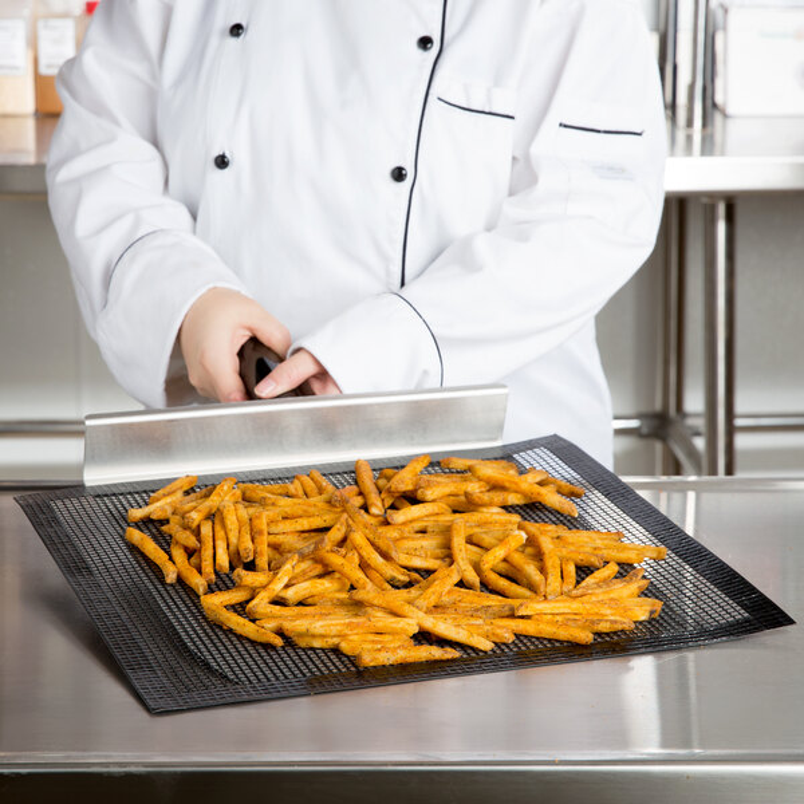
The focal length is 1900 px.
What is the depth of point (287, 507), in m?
1.313
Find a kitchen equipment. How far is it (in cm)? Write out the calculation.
Location: (264, 673)
Opposite edges: (82, 598), (779, 609)
Apparent size = sqrt((779 - 82)^2 + (609 - 598)^2) = 697 px
Actual size ≈ 44.4 cm
Distance = focal length * actual size / apparent size = 1900 * 44.4 / 697 = 121.0 cm
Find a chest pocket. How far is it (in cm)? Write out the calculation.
Location: (466, 154)
Opposite edges: (460, 236), (472, 83)
Apparent size = sqrt((472 - 460)^2 + (236 - 83)^2) = 153 px
Actual size ≈ 13.2 cm
Distance = focal length * actual size / apparent size = 1900 * 13.2 / 153 = 163.9 cm
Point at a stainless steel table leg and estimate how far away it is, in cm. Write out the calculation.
Location: (720, 335)
Opposite edges: (720, 198), (720, 472)
Apparent size = 472 - 198 = 274 px
Actual size ≈ 36.2 cm
Distance = focal length * actual size / apparent size = 1900 * 36.2 / 274 = 251.0 cm
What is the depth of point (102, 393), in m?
2.841
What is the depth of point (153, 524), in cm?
132.3
